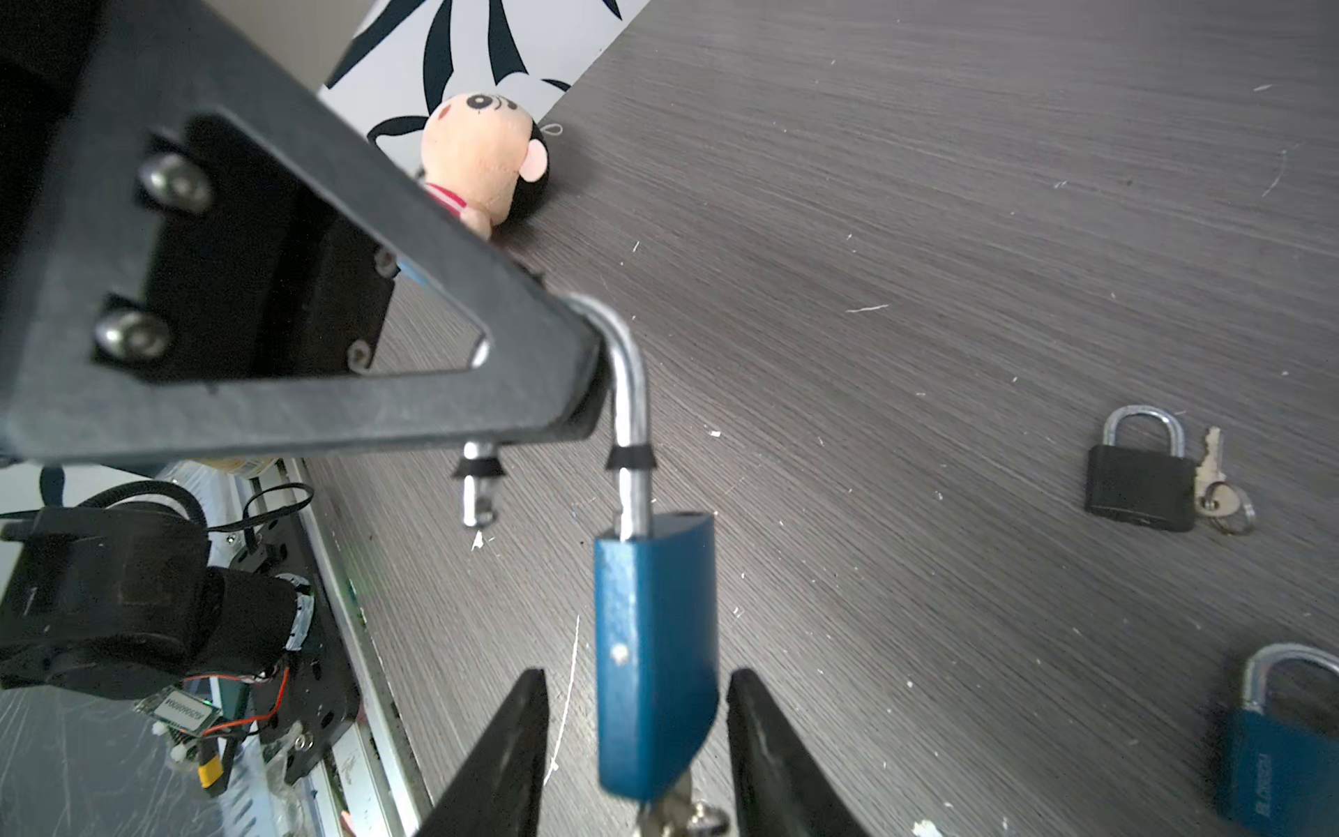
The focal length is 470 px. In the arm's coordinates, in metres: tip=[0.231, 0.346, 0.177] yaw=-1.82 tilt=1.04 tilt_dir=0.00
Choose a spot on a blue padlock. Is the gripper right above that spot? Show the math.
Blue padlock: pixel (656, 653)
Where the gripper would land: (767, 700)
Offset right in the picture ≈ 0.015 m, ignoring height (the point only appears left of the landing spot because of the viewpoint)
Offset up in the picture ≈ 0.005 m
Picture right, in the arm's axes = (cos(yaw), sin(yaw)) = (cos(-1.82), sin(-1.82)) = (-0.247, -0.969)
Picture up, in the arm's axes = (-sin(yaw), cos(yaw)) = (0.969, -0.247)
Move = offset right × picture right + offset up × picture up = 0.015 × (-0.247, -0.969) + 0.005 × (0.969, -0.247) = (0.001, -0.016) m
Target = tip + move = (0.231, 0.346) + (0.001, -0.016) = (0.232, 0.330) m
Distance to move = √(0.001² + (-0.016)²) = 0.016 m
Lined up (within 0.02 m)? 0.016 < 0.02, so yes
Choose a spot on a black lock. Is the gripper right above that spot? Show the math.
Black lock: pixel (1137, 485)
Where the gripper would land: (767, 700)
Offset right in the picture ≈ 0.167 m
Offset up in the picture ≈ 0.072 m
Picture right, in the arm's axes = (cos(yaw), sin(yaw)) = (cos(-1.82), sin(-1.82)) = (-0.247, -0.969)
Picture up, in the arm's axes = (-sin(yaw), cos(yaw)) = (0.969, -0.247)
Move = offset right × picture right + offset up × picture up = 0.167 × (-0.247, -0.969) + 0.072 × (0.969, -0.247) = (0.029, -0.180) m
Target = tip + move = (0.231, 0.346) + (0.029, -0.180) = (0.260, 0.166) m
Distance to move = √(0.029² + (-0.180)²) = 0.182 m
Lined up (within 0.02 m)? 0.182 ≥ 0.02, so no
